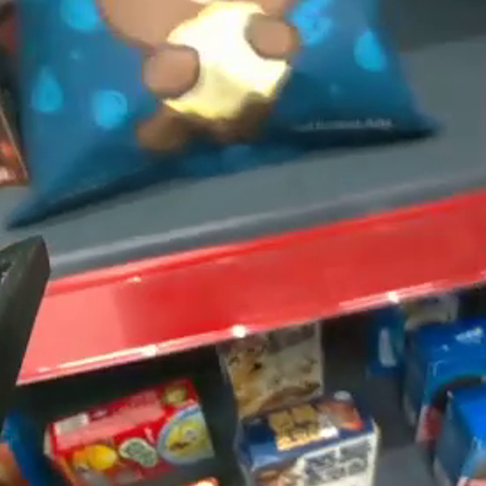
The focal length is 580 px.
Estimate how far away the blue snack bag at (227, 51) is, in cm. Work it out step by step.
Actual span ≈ 15.4 cm
Edge pixels: (19, 98), (379, 17)
Span in pixels = √((379 - 19)² + (98 - 17)²) = 369 px
Depth = focal length × actual span / span in pixels = 580 × 15.4 / 369 = 24.2 cm
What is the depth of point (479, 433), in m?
0.47
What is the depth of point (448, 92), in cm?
30.5
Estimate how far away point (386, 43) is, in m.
0.24
